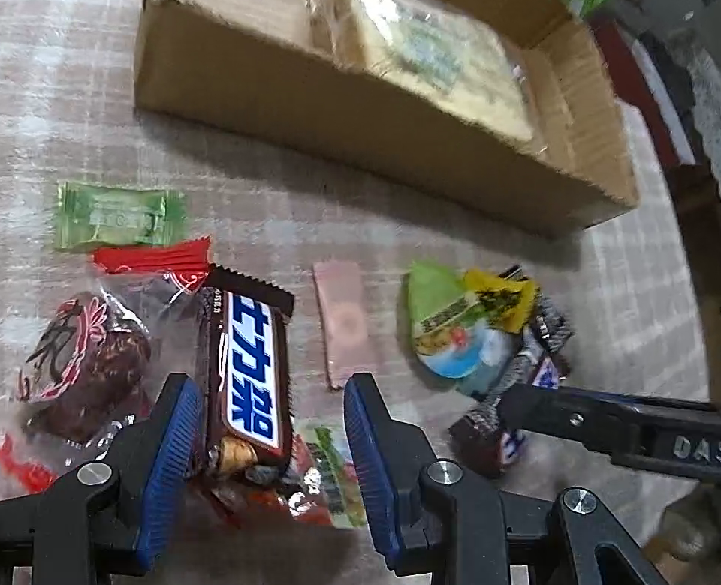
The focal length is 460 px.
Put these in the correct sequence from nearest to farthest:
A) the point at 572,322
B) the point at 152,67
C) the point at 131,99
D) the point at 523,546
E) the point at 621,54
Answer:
1. the point at 523,546
2. the point at 152,67
3. the point at 131,99
4. the point at 572,322
5. the point at 621,54

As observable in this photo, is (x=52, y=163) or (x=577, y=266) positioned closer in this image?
(x=52, y=163)

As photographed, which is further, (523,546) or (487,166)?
(487,166)

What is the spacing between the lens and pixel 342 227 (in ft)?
0.64

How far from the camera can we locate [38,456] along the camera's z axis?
0.10m

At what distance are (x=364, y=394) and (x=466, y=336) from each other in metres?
0.09

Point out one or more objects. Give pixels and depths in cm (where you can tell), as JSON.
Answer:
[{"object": "cardboard box", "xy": [357, 121], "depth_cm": 16.2}, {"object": "red-trimmed sweet", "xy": [86, 361], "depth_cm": 10.6}, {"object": "jelly cup", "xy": [447, 331], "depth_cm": 18.7}, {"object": "large clear-wrapped packet", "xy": [432, 61]}]

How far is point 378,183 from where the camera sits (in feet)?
0.69

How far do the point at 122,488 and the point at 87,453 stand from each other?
0.05 metres

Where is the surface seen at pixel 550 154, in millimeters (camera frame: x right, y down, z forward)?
(130, -88, 283)

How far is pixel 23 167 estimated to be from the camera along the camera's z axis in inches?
5.08

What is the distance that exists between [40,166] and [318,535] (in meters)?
0.17

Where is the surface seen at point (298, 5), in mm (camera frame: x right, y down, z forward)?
(-26, -148, 205)

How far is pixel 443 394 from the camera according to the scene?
0.20m

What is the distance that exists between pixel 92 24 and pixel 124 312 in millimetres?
137

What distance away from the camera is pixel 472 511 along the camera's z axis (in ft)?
0.24

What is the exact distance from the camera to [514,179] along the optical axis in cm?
19.6

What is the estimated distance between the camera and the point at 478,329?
0.653ft
